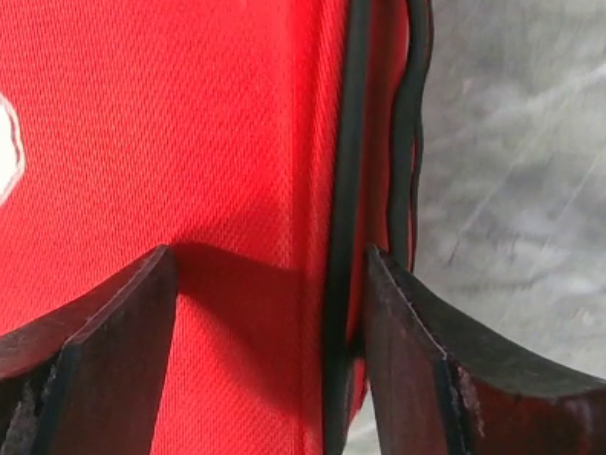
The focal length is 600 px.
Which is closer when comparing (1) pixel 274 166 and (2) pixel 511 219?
(1) pixel 274 166

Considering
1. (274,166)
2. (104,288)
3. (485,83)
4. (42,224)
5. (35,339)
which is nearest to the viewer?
(35,339)

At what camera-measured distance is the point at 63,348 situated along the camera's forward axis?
8.3 centimetres

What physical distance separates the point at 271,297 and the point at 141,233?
0.122 feet

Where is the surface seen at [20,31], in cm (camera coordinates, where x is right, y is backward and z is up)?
(-7.1, -14.5, 4.9)

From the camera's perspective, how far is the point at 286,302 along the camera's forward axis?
5.61 inches

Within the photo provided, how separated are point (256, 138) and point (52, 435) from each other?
0.078 m

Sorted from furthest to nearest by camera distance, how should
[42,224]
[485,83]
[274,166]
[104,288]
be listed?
[485,83] → [42,224] → [274,166] → [104,288]

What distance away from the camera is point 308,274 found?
0.139 m

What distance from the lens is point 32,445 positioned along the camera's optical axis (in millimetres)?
69

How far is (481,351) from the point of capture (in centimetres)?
8.5

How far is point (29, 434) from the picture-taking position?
68 millimetres

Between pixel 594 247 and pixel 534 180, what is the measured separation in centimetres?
3.0

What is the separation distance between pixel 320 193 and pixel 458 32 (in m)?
0.092

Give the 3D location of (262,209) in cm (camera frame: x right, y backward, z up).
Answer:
(-0.9, -13.8, 0.4)

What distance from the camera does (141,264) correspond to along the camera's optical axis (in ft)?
0.420

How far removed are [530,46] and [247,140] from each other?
104 millimetres

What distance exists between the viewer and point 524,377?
0.073 m

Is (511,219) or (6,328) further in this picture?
(511,219)

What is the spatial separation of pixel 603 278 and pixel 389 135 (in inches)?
3.83

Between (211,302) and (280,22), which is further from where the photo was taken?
(211,302)

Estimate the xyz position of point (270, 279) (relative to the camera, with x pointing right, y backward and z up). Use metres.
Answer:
(-0.008, -0.142, -0.012)

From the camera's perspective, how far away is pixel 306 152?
0.131 metres
